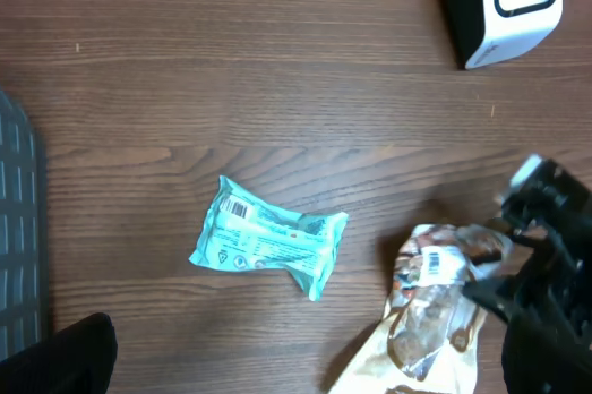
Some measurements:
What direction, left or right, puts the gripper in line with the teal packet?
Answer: Left
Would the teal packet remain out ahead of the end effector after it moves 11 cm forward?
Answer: Yes
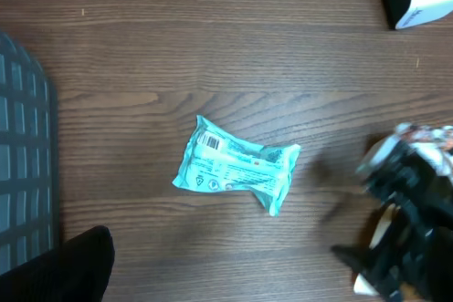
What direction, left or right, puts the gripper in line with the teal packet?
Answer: Left
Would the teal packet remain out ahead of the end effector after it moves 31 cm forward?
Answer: No
